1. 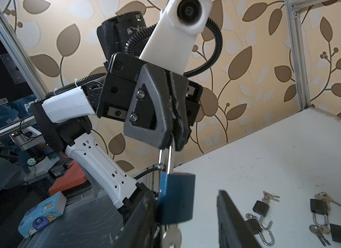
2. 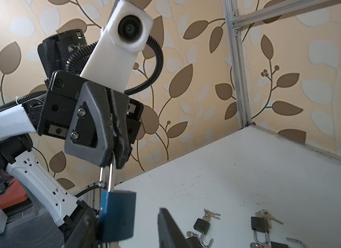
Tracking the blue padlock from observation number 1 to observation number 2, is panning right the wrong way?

yes

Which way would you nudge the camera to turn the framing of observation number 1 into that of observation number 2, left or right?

right

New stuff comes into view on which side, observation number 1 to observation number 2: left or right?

right

